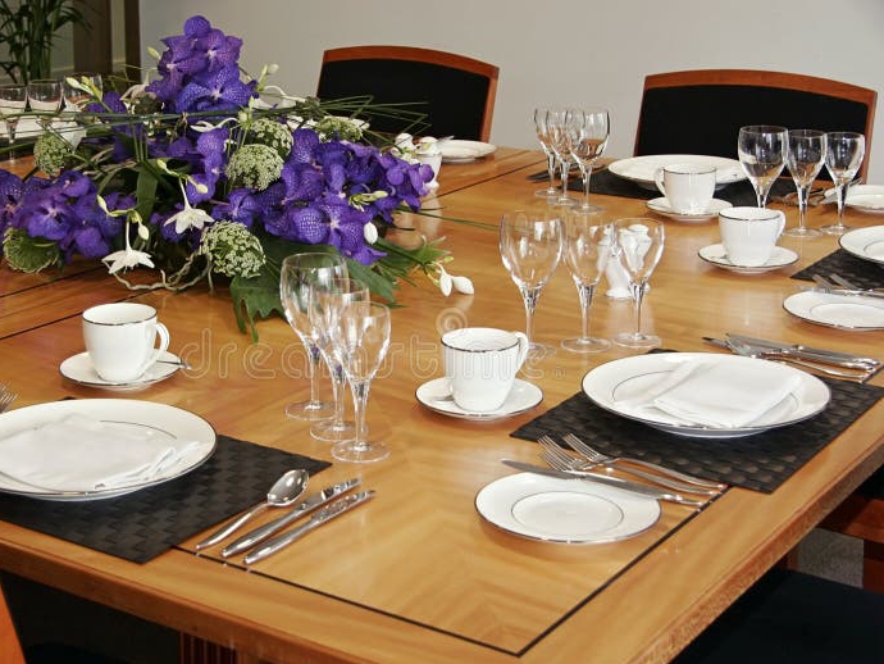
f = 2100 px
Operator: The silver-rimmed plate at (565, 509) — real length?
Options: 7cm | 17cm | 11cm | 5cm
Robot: 17cm
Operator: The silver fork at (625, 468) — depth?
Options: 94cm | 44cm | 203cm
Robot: 203cm
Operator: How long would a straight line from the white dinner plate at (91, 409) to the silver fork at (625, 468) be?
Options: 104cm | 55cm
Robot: 55cm
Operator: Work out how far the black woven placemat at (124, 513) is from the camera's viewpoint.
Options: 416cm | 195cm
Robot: 195cm
